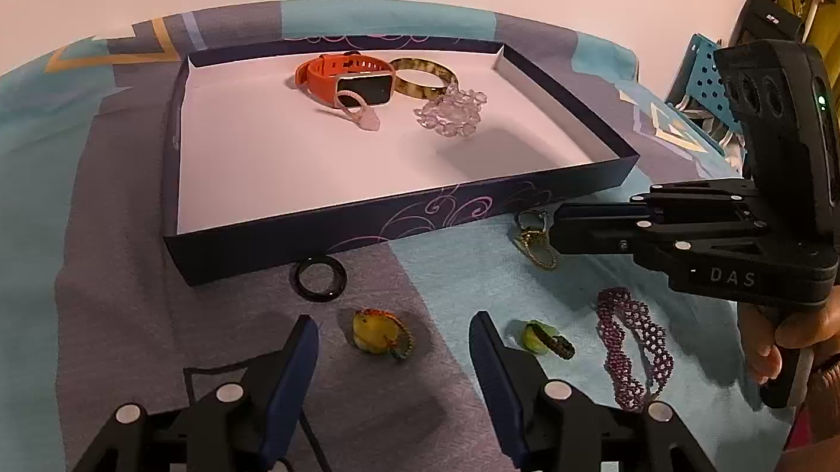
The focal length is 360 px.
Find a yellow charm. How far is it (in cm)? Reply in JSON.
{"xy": [380, 332], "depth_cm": 13.2}
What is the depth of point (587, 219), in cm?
15.6
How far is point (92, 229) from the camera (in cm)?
14.3
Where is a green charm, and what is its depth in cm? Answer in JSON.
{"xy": [533, 340], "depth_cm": 14.2}
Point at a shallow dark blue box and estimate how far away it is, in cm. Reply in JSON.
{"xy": [390, 226], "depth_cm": 16.3}
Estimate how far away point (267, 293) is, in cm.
14.3
